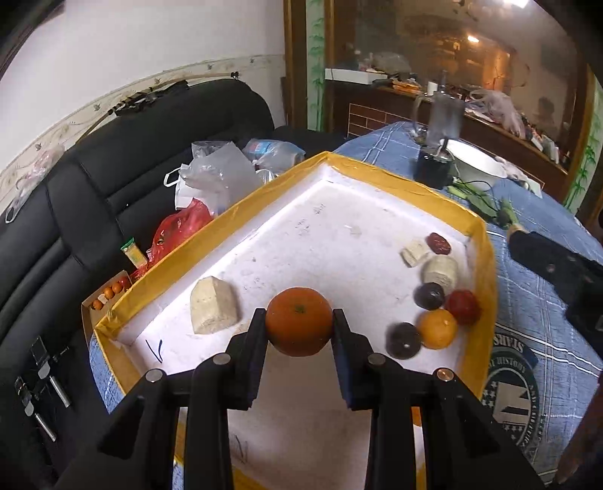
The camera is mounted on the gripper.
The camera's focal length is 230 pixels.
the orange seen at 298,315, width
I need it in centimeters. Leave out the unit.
3.1
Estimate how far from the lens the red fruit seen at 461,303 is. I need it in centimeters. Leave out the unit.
15.6
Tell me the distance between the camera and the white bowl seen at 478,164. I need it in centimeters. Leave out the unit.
34.5
